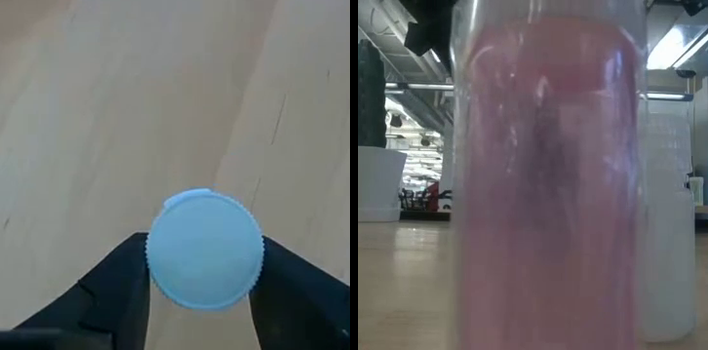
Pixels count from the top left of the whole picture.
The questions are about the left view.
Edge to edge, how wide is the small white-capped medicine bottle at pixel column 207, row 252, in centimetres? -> 2.5 centimetres
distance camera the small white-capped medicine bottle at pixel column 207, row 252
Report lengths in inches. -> 3.6 inches
